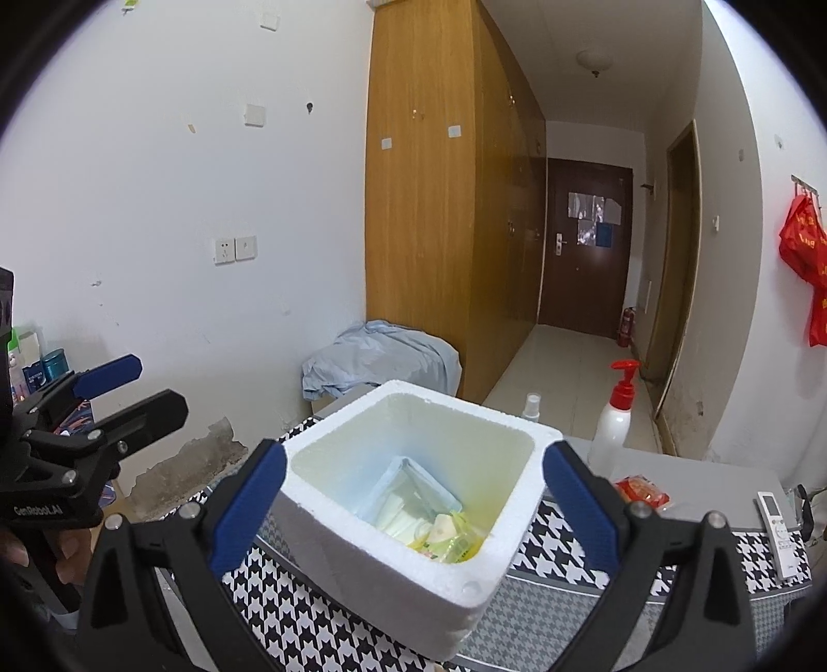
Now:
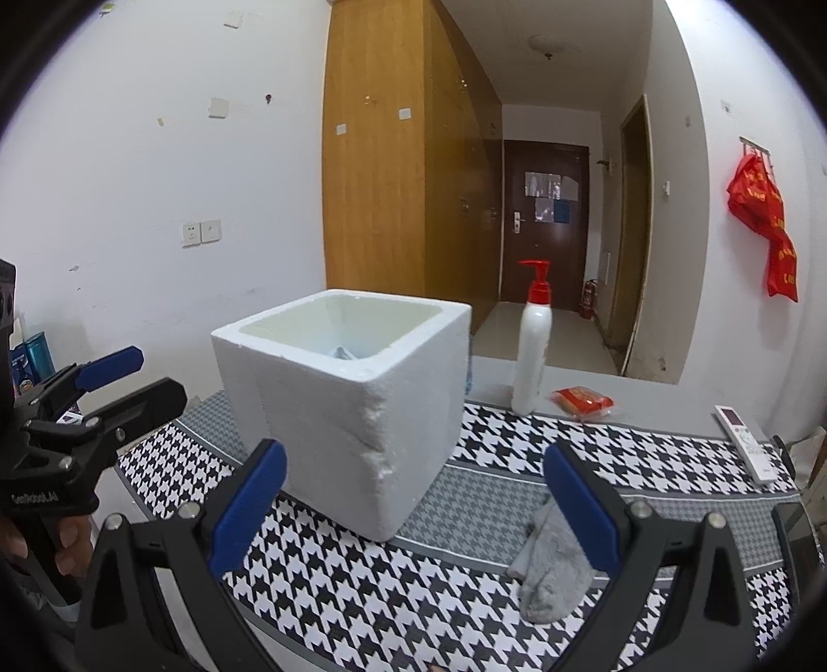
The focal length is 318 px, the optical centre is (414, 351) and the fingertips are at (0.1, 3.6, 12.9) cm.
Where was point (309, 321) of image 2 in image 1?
[368, 426]
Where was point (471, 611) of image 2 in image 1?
out of view
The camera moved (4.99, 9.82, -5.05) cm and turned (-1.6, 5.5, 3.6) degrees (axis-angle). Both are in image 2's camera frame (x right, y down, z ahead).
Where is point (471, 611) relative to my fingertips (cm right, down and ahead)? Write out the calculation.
Same point in image 1: out of view, so can't triangulate
Depth ≈ 17.0 cm
Right of the camera ≈ 4.2 cm
Down from the camera ≈ 18.9 cm
From the fingertips = (right, down, depth) - fingertips = (4.2, 18.9, 17.0) - (0.1, 3.6, 12.9) = (4.1, 15.3, 4.1) cm
Between the fingers? no
